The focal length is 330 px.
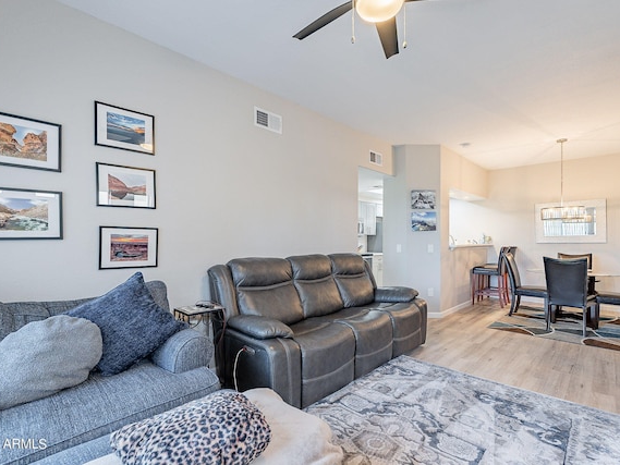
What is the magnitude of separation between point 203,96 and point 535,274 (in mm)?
6567

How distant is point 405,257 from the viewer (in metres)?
5.04

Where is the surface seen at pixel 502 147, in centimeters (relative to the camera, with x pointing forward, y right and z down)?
(513, 307, -135)

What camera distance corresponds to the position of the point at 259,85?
3.22 m

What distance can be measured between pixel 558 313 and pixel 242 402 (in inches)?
214

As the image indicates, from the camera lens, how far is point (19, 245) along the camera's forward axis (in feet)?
6.50

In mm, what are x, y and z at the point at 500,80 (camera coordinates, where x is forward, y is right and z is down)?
(2980, 1762, -1408)

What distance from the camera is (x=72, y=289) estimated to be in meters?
2.16

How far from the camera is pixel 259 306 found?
8.98ft

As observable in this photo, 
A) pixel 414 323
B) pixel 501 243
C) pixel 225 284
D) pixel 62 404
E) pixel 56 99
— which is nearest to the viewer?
pixel 62 404

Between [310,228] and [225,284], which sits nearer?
[225,284]

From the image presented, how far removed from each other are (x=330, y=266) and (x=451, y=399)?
66.8 inches

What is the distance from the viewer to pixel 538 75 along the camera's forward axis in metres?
2.87

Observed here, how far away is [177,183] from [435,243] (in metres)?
3.81

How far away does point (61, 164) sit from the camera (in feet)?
6.95

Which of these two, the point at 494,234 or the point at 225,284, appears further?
the point at 494,234

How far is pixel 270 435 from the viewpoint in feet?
3.95

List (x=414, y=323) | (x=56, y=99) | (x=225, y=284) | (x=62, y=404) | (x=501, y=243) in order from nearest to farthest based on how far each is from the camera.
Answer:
(x=62, y=404)
(x=56, y=99)
(x=225, y=284)
(x=414, y=323)
(x=501, y=243)

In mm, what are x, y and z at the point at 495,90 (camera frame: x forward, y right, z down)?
(3207, 1841, -1406)

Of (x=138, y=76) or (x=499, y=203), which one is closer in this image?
(x=138, y=76)

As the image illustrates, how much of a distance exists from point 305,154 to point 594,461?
333 cm

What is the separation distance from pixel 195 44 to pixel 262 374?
248cm

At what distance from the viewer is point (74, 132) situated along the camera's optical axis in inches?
85.7
